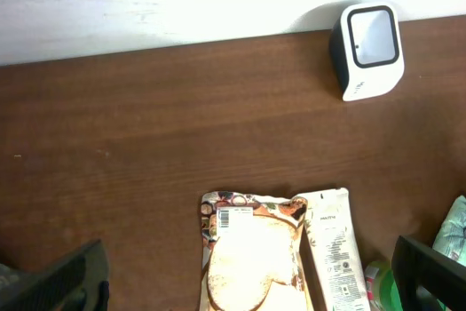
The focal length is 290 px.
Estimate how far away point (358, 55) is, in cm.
42.0
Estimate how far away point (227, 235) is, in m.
0.39
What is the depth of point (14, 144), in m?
0.42
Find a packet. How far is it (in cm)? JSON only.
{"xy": [252, 223], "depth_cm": 39.3}
